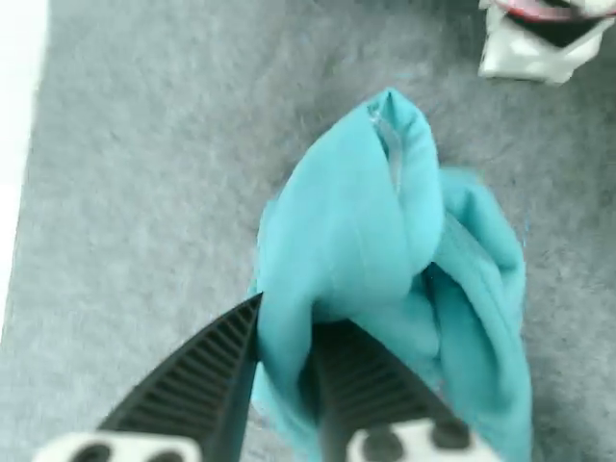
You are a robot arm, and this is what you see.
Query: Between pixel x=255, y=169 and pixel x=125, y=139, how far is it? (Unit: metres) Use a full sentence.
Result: distance from pixel x=125, y=139 to pixel x=255, y=169 is roughly 0.135 metres
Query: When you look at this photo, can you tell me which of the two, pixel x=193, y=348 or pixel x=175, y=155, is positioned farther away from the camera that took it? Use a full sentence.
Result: Given pixel x=193, y=348 and pixel x=175, y=155, the farther one from the lens is pixel x=175, y=155.
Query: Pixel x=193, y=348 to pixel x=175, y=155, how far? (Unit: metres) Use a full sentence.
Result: The distance from pixel x=193, y=348 to pixel x=175, y=155 is 0.287 metres.
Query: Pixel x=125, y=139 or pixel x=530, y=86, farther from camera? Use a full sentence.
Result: Of pixel x=125, y=139 and pixel x=530, y=86, the one sitting further away is pixel x=125, y=139.
